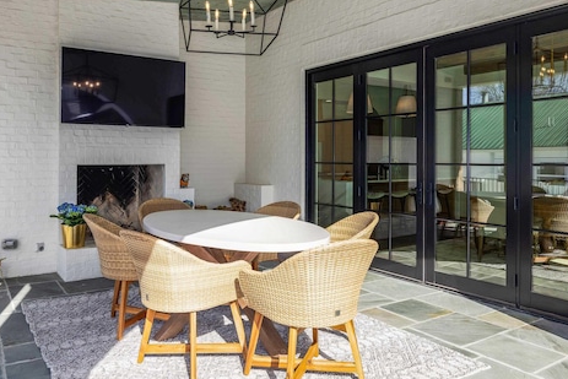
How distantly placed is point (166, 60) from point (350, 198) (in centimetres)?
252

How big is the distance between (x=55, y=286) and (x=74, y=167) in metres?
1.22

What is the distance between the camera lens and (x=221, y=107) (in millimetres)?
6613

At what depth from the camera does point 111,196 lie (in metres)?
5.39

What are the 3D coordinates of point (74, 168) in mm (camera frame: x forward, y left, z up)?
(4993, 2156, 216)

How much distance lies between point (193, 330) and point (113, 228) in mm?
1215

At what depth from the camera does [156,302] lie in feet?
8.69

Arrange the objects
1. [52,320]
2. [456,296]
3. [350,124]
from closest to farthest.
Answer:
[52,320], [456,296], [350,124]

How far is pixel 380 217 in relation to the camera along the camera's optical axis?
16.2 ft

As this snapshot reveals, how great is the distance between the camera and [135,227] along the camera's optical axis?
5.55m

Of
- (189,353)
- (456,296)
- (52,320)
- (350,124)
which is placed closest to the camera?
(189,353)

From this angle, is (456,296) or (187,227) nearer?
(187,227)

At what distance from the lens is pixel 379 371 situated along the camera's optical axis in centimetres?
278

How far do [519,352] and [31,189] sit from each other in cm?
449

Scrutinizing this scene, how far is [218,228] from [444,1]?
2758 mm

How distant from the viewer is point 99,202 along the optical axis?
209 inches

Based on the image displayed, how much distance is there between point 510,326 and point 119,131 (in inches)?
160

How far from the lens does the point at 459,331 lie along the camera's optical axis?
341 centimetres

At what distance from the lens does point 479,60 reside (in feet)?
13.2

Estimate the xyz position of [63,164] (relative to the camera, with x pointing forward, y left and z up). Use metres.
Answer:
(4.93, 2.24, 0.25)

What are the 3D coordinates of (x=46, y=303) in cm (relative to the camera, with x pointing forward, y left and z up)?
(393, 190, -91)

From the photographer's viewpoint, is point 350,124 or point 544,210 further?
point 350,124
